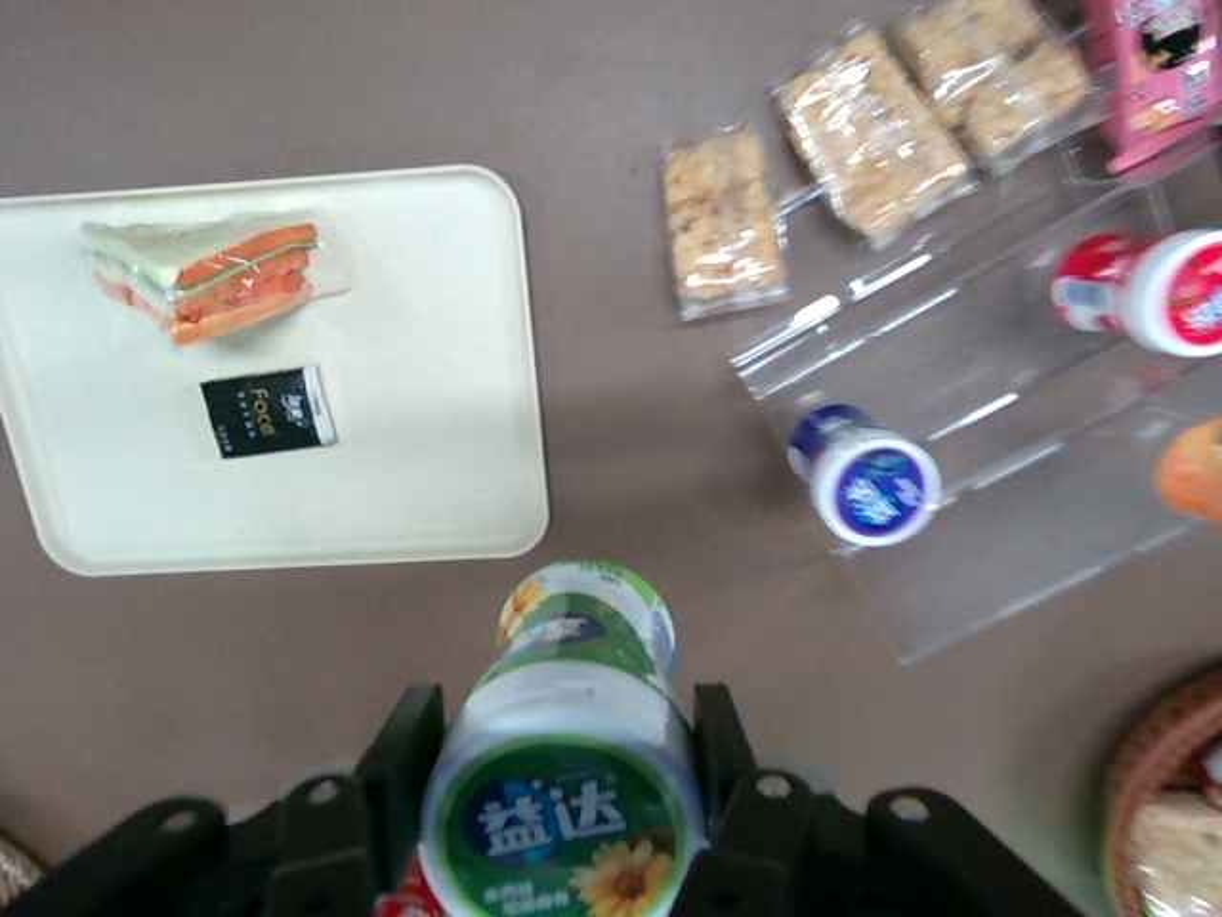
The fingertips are 36.9cm off the table.
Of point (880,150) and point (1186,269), point (1186,269) is higher.
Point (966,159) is 5.4cm above the table.
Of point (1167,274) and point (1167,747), point (1167,274) is higher.
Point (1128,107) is 6.3cm above the table.
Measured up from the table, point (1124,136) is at 5.8cm.
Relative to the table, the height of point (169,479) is 0.0cm.
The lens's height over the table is 50.3cm.
